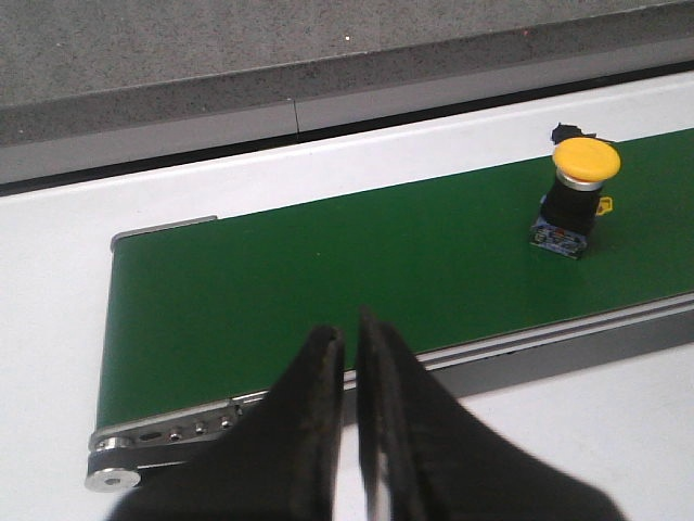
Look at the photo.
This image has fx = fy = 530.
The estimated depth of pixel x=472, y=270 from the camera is 0.36 metres.
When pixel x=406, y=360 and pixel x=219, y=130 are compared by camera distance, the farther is pixel x=219, y=130.
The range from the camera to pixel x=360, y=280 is 0.36 metres.
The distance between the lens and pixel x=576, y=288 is 0.34 metres.
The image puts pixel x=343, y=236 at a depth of 0.39 metres.
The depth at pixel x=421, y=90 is 0.57 metres.
